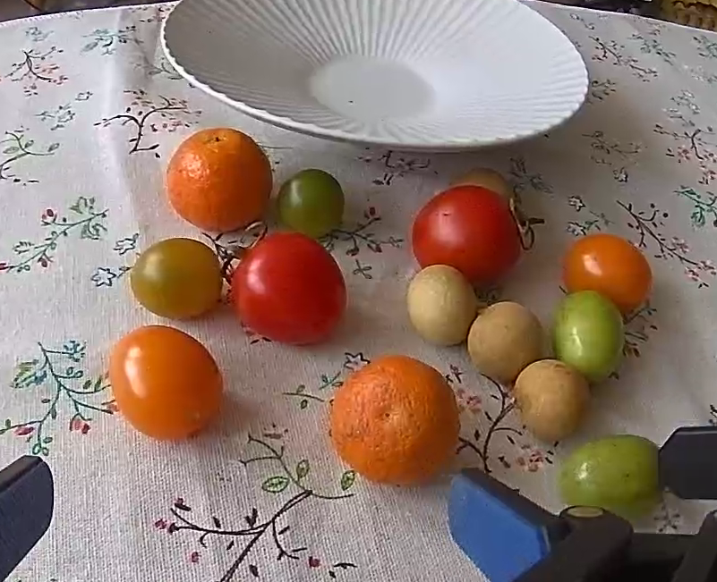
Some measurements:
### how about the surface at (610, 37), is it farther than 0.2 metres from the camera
yes

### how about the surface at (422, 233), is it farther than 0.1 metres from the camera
yes

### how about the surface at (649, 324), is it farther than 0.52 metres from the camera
no

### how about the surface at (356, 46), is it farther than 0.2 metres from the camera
yes

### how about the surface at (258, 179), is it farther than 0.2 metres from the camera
yes

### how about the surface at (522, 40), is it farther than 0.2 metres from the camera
yes

